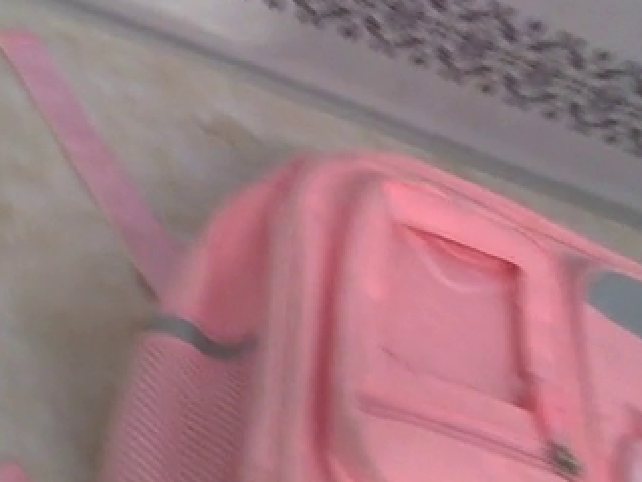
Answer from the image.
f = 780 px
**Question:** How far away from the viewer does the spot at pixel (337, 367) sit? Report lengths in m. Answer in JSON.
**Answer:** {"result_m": 0.292}

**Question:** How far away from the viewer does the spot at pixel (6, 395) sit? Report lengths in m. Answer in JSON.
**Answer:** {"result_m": 0.344}

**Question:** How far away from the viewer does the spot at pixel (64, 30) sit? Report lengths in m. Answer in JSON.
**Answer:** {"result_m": 0.513}

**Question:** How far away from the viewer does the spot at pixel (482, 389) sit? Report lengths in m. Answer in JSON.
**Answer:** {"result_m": 0.323}

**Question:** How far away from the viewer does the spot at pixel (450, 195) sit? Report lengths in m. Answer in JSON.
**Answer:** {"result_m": 0.370}

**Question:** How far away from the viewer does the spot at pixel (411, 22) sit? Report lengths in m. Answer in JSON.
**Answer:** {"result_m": 0.584}

